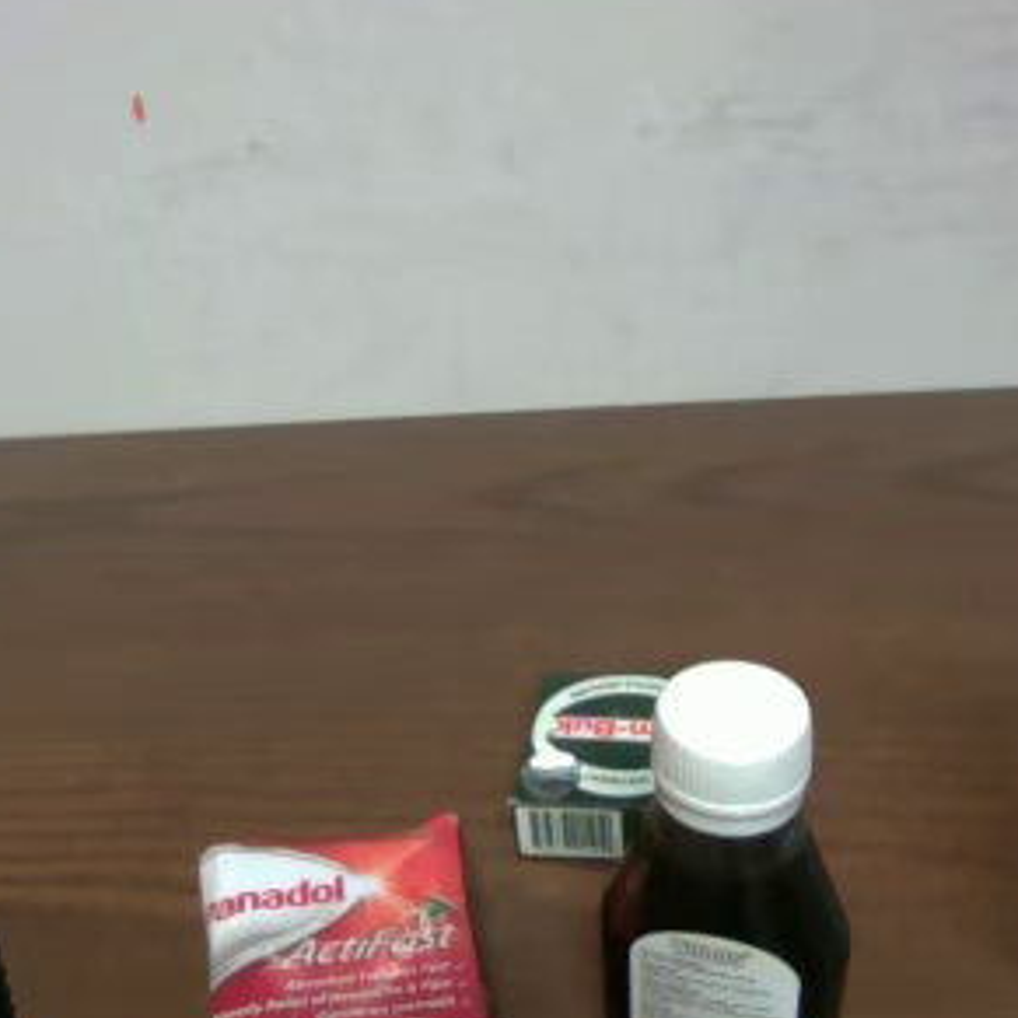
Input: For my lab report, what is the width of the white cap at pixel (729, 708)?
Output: About 1.1 inches across.
